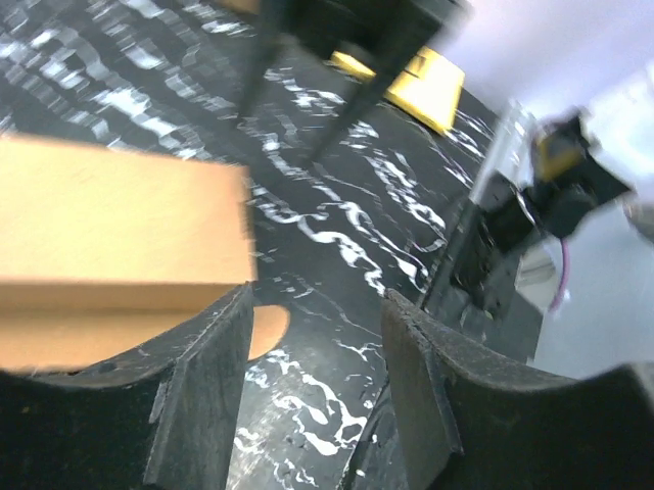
The left/right gap between the gripper fingers and the box located at <121, 244> measures 11.3 cm to the left.
The side-to-side move that centers the gripper on the yellow sheet located at <425, 91> is 13.5 cm to the right.
For the fingertips to be even with the box located at <121, 244>, the arm must advance 6.6 cm.
The approach-axis offset between the TCP and the yellow sheet located at <425, 91> is 40.5 cm.
